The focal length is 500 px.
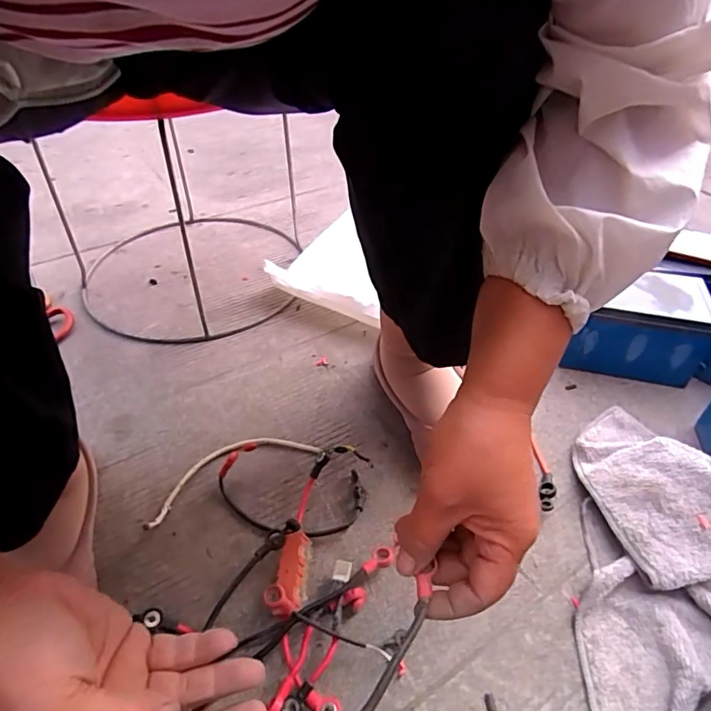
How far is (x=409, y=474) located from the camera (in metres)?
0.521

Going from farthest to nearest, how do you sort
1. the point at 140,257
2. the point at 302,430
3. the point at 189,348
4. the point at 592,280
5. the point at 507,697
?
the point at 140,257
the point at 189,348
the point at 302,430
the point at 507,697
the point at 592,280

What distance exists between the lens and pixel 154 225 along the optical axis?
89.3 centimetres

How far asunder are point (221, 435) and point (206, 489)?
0.224ft

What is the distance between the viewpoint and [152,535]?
0.464 metres

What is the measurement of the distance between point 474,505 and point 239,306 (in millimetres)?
524

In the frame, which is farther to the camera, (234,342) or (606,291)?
(234,342)

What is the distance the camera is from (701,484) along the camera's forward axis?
44.5 cm

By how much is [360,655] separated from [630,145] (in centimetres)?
39.3

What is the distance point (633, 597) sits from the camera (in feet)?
1.373

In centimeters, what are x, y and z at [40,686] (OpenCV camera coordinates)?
(-12.9, 13.6, 20.5)

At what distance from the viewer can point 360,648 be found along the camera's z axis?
39.4 centimetres

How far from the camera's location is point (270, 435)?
1.813ft

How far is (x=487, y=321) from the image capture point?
1.025ft

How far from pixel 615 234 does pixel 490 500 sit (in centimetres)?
15.4

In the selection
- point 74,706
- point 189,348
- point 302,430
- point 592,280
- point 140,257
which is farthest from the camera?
point 140,257

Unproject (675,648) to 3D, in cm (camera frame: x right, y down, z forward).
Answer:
(24.5, 22.4, 38.4)

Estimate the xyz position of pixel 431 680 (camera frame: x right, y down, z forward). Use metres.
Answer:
(0.058, 0.249, 0.385)

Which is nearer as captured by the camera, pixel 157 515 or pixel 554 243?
pixel 554 243

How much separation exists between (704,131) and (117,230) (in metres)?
0.848

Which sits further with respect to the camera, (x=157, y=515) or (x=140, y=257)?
(x=140, y=257)

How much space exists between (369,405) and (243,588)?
0.787 feet

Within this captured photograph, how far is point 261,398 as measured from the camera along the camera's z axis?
1.941ft
